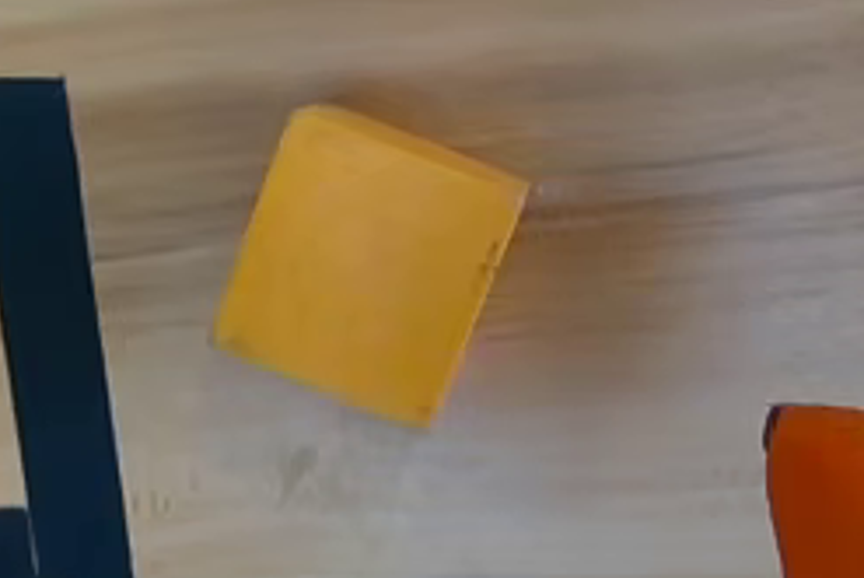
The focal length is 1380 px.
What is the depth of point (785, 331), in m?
0.244
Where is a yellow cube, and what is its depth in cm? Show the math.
Location: (376, 243)
Opposite edges: (316, 386), (415, 139)
Span in the image = sqrt((415 - 316)**2 + (386 - 139)**2) = 266 px
True span ~ 4.2 cm
Distance = focal length * true span / span in the image = 1380 * 4.2 / 266 = 21.8 cm
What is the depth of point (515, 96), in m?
0.243
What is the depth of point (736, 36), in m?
0.235
